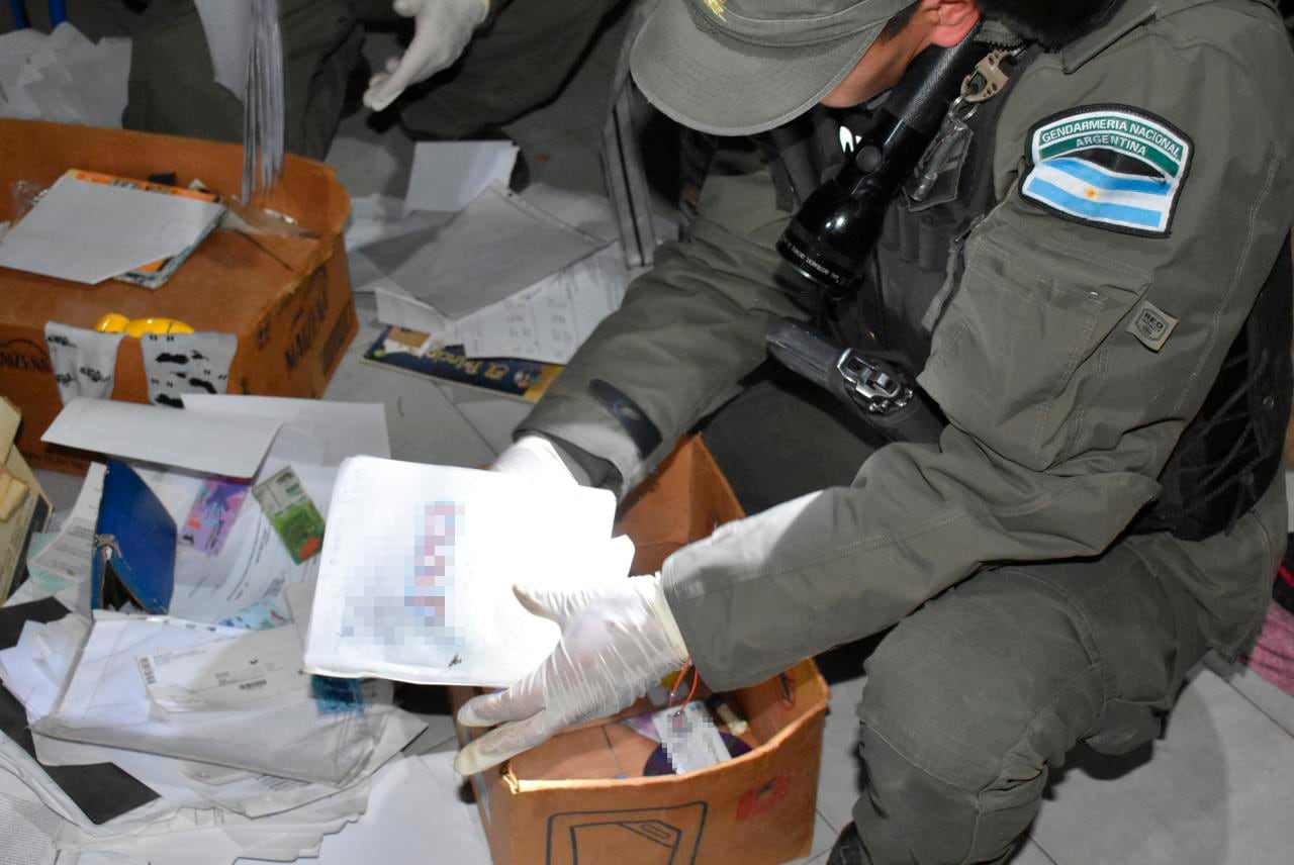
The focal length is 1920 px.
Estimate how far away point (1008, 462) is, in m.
1.336
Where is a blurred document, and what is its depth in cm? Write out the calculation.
Pixel: (451, 570)
Endpoints: (313, 604), (627, 540)
Size in pixels = √((627 − 313)² + (604 − 540)²) = 320 px
True size ≈ 23.8 cm
Depth = focal length × true size ÷ size in pixels = 1920 × 23.8 ÷ 320 = 142.8 cm
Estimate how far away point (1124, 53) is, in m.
1.276
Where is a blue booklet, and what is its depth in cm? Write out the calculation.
Pixel: (132, 545)
Endpoints: (124, 463), (140, 609)
Size in pixels = √((140 − 124)² + (609 − 463)²) = 147 px
True size ≈ 13.0 cm
Depth = focal length × true size ÷ size in pixels = 1920 × 13.0 ÷ 147 = 169.8 cm
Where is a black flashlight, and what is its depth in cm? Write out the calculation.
Pixel: (876, 171)
Endpoints: (807, 274), (978, 28)
Size in pixels = √((978 − 807)² + (274 − 28)²) = 300 px
True size ≈ 21.7 cm
Depth = focal length × true size ÷ size in pixels = 1920 × 21.7 ÷ 300 = 138.9 cm
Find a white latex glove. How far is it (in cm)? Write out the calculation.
Pixel: (578, 666)
Endpoints: (454, 764), (664, 599)
Size in pixels = √((664 − 454)² + (764 − 599)²) = 267 px
True size ≈ 19.5 cm
Depth = focal length × true size ÷ size in pixels = 1920 × 19.5 ÷ 267 = 140.2 cm
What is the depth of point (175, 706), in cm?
158.5
